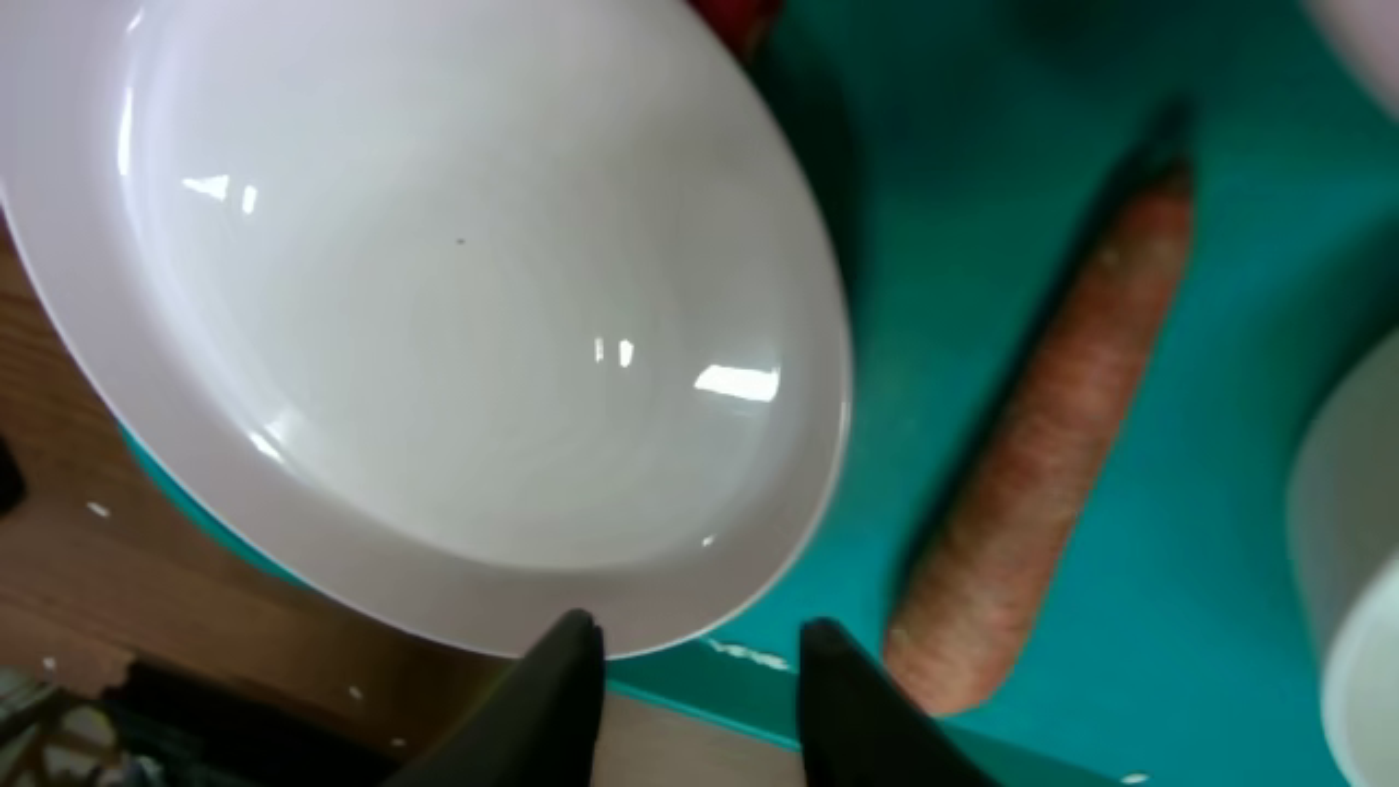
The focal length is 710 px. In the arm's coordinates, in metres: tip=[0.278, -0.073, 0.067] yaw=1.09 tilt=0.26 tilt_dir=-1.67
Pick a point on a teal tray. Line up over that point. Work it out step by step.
Teal tray: at (965, 108)
Where the gripper would land: (771, 403)
Offset right in the image ≈ 0.027 m
Offset up in the image ≈ 0.058 m
Image right, in the arm's axes = (cos(yaw), sin(yaw)) = (cos(1.09), sin(1.09)) = (0.462, 0.887)
Image up, in the arm's axes = (-sin(yaw), cos(yaw)) = (-0.887, 0.462)
Move = offset right · image right + offset up · image up = 0.027 · (0.462, 0.887) + 0.058 · (-0.887, 0.462) = (-0.039, 0.051) m
New position = tip + move = (0.278, -0.073) + (-0.039, 0.051) = (0.239, -0.022) m
Distance to move = √((-0.039)² + 0.051²) = 0.064 m
Already lined up (within 0.02 m)? 0.064 ≥ 0.02, so no
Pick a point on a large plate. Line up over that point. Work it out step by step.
Large plate: at (420, 237)
Where the gripper would land: (771, 403)
Offset right in the image ≈ -0.077 m
Offset up in the image ≈ 0.028 m
Image right, in the arm's axes = (cos(yaw), sin(yaw)) = (cos(1.09), sin(1.09)) = (0.462, 0.887)
Image up, in the arm's axes = (-sin(yaw), cos(yaw)) = (-0.887, 0.462)
Move = offset right · image right + offset up · image up = -0.077 · (0.462, 0.887) + 0.028 · (-0.887, 0.462) = (-0.060, -0.055) m
New position = tip + move = (0.278, -0.073) + (-0.060, -0.055) = (0.218, -0.128) m
Distance to move = √((-0.060)² + (-0.055)²) = 0.081 m
Already lined up (within 0.02 m)? 0.081 ≥ 0.02, so no
